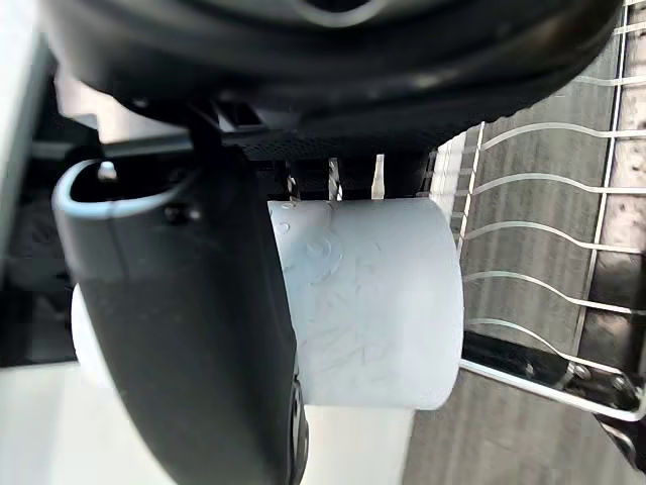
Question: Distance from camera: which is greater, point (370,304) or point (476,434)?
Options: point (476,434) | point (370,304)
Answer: point (476,434)

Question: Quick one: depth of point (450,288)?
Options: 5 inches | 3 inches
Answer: 3 inches

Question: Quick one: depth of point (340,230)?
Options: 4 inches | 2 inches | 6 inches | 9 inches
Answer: 4 inches

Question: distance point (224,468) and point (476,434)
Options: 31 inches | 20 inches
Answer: 31 inches

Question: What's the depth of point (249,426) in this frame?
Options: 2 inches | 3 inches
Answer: 2 inches

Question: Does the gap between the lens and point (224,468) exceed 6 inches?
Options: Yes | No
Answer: No

